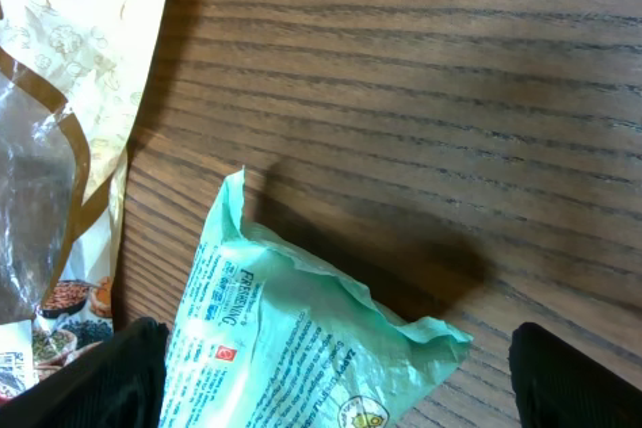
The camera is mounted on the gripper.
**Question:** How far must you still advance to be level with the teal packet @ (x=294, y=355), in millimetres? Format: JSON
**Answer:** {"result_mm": 12}

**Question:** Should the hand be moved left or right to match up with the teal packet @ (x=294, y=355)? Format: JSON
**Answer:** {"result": "left"}

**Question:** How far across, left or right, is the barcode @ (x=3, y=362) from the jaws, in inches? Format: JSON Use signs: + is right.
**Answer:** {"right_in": -4.8}

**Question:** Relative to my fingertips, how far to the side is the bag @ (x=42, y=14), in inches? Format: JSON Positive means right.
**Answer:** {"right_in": -3.5}

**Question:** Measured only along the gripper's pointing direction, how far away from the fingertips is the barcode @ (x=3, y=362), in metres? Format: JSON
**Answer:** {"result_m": 0.040}

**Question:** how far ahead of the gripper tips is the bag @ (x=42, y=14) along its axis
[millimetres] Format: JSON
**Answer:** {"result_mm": 61}

